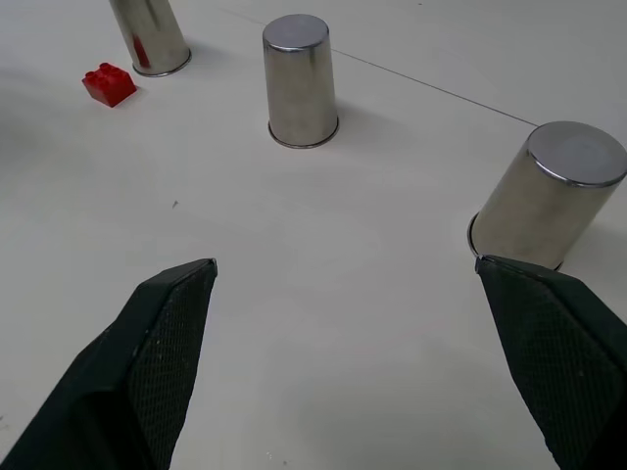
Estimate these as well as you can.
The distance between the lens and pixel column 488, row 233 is 22.8 centimeters.
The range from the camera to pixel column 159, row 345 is 6.7 centimeters.
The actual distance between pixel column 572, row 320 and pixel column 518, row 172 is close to 15.0 centimeters.
